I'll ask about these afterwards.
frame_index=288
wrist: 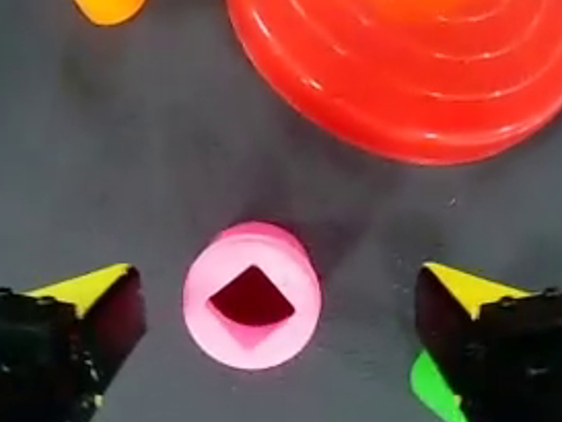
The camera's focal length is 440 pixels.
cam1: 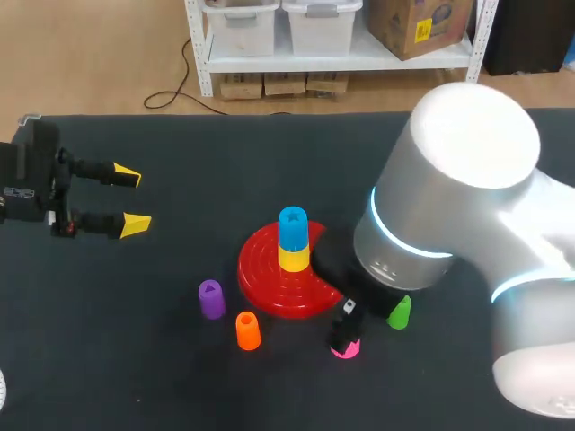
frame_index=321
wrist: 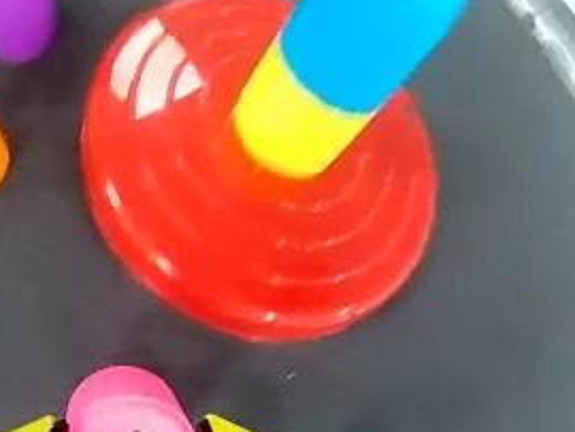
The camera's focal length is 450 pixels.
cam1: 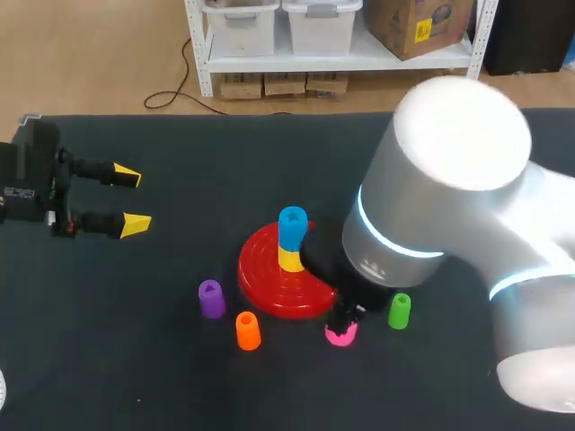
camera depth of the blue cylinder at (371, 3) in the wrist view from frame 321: 110 mm
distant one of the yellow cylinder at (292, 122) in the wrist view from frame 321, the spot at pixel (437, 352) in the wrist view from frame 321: the spot at pixel (437, 352) in the wrist view from frame 321
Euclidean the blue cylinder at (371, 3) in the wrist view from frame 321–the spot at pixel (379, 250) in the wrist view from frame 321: 110 mm
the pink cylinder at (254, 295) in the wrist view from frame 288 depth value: 107 mm
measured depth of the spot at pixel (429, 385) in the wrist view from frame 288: 146 mm
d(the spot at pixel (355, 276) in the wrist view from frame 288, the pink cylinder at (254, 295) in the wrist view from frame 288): 63 mm
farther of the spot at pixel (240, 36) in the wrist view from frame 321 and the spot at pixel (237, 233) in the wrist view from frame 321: the spot at pixel (240, 36) in the wrist view from frame 321
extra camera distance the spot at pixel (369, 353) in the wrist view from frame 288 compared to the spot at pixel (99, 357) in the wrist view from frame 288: 75 mm
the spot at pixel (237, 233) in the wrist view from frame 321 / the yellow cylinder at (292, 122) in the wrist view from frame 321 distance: 46 mm
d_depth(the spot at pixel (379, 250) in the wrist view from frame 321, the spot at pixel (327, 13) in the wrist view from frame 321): 73 mm
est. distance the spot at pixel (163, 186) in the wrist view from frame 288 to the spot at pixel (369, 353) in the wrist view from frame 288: 100 mm
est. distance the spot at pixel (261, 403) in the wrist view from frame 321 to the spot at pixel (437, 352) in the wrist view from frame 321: 100 mm
